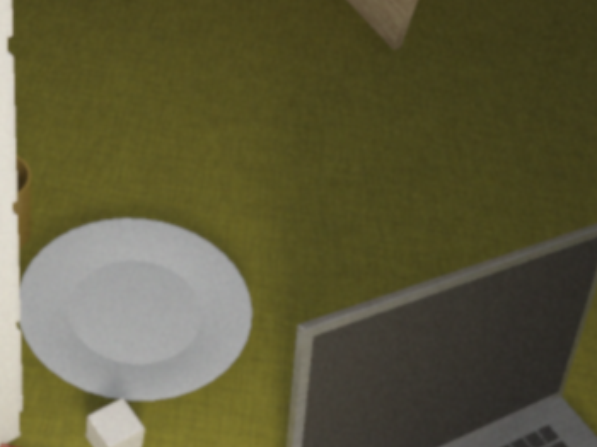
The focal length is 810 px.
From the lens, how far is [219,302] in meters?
0.862

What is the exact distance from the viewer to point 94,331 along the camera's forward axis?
806 mm

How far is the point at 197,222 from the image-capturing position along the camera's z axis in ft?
3.136

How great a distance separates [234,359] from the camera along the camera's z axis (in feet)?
2.639

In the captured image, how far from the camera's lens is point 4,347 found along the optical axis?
61.1 centimetres

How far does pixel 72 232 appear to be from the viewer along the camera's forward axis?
2.870 ft
